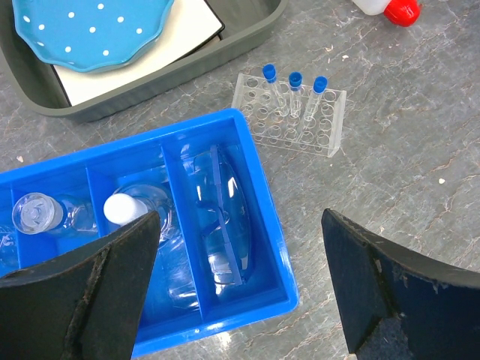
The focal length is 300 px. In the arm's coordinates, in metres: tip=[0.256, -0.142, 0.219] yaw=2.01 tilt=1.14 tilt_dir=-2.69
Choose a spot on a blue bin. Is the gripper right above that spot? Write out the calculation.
Blue bin: at (264, 195)
Spot straight below the gripper: (248, 241)
Gap right in the picture ≈ 0.017 m
Gap up in the picture ≈ 0.038 m
Picture right, in the arm's axes = (cos(yaw), sin(yaw)) = (cos(2.01), sin(2.01)) = (-0.425, 0.905)
Picture up, in the arm's axes = (-sin(yaw), cos(yaw)) = (-0.905, -0.425)
Move = gap right × picture right + gap up × picture up = 0.017 × (-0.425, 0.905) + 0.038 × (-0.905, -0.425) = (-0.042, -0.001) m
New position = tip + move = (0.256, -0.142) + (-0.042, -0.001) = (0.214, -0.143) m
Distance to move = √((-0.042)² + (-0.001)²) = 0.042 m
Lined up (within 0.02 m)? 0.042 ≥ 0.02, so no
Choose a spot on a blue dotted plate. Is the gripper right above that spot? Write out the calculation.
Blue dotted plate: at (90, 22)
Spot straight below the gripper: (248, 241)
Gap right in the picture ≈ -0.194 m
Gap up in the picture ≈ 0.262 m
Picture right, in the arm's axes = (cos(yaw), sin(yaw)) = (cos(2.01), sin(2.01)) = (-0.425, 0.905)
Picture up, in the arm's axes = (-sin(yaw), cos(yaw)) = (-0.905, -0.425)
Move = gap right × picture right + gap up × picture up = -0.194 × (-0.425, 0.905) + 0.262 × (-0.905, -0.425) = (-0.155, -0.287) m
New position = tip + move = (0.256, -0.142) + (-0.155, -0.287) = (0.101, -0.429) m
Distance to move = √((-0.155)² + (-0.287)²) = 0.326 m
Lined up (within 0.02 m)? 0.326 ≥ 0.02, so no
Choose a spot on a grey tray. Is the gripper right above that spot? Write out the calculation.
Grey tray: at (247, 37)
Spot straight below the gripper: (248, 241)
Gap right in the picture ≈ 0.002 m
Gap up in the picture ≈ 0.231 m
Picture right, in the arm's axes = (cos(yaw), sin(yaw)) = (cos(2.01), sin(2.01)) = (-0.425, 0.905)
Picture up, in the arm's axes = (-sin(yaw), cos(yaw)) = (-0.905, -0.425)
Move = gap right × picture right + gap up × picture up = 0.002 × (-0.425, 0.905) + 0.231 × (-0.905, -0.425) = (-0.210, -0.096) m
New position = tip + move = (0.256, -0.142) + (-0.210, -0.096) = (0.046, -0.238) m
Distance to move = √((-0.210)² + (-0.096)²) = 0.231 m
Lined up (within 0.02 m)? 0.231 ≥ 0.02, so no
